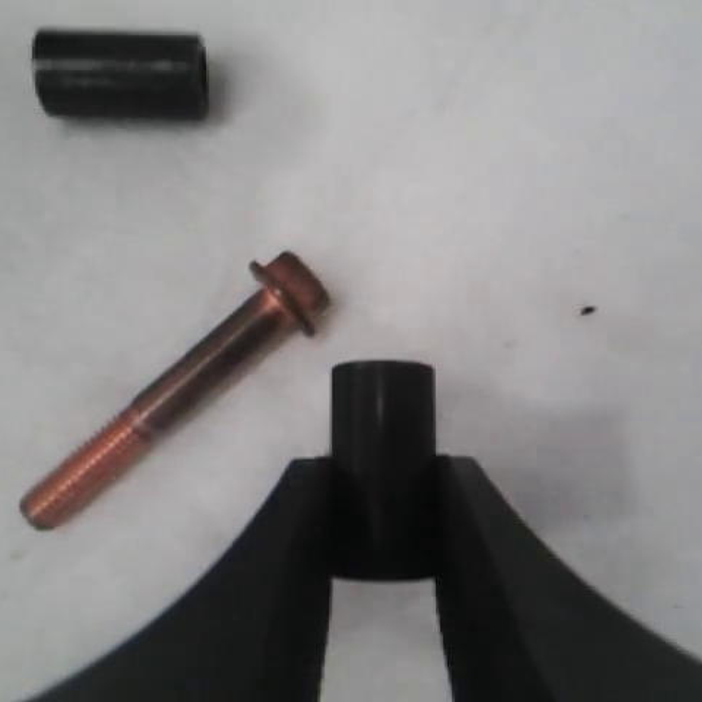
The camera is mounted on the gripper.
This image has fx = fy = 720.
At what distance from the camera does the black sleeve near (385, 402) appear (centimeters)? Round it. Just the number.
12
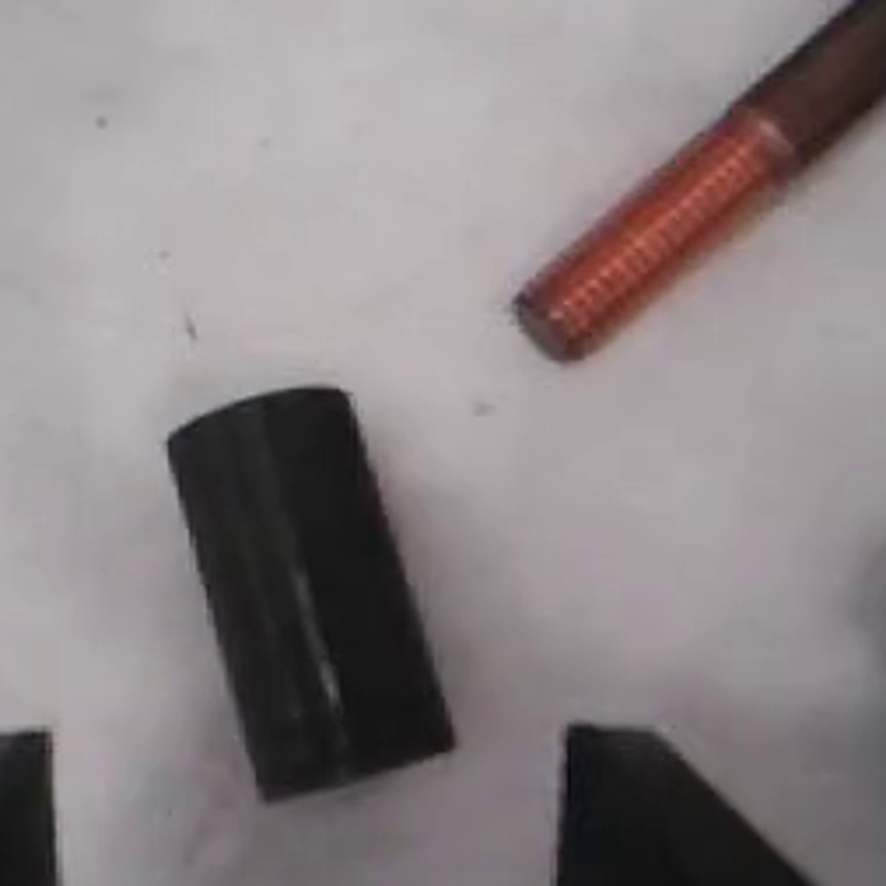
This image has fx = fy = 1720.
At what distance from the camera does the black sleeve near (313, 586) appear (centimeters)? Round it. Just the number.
16
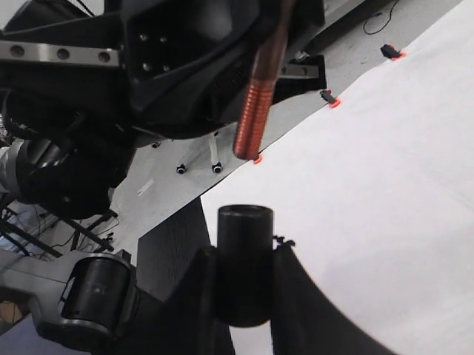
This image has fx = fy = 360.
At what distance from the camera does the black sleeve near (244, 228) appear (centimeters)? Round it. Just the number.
10
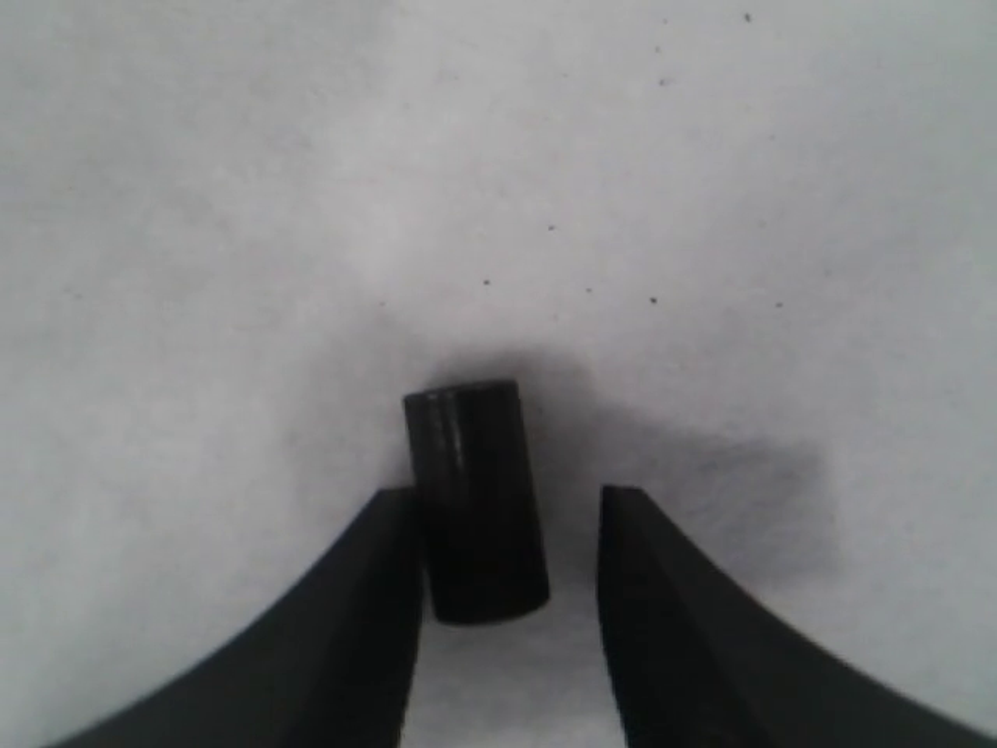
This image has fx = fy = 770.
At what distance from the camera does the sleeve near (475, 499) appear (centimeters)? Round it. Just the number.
11
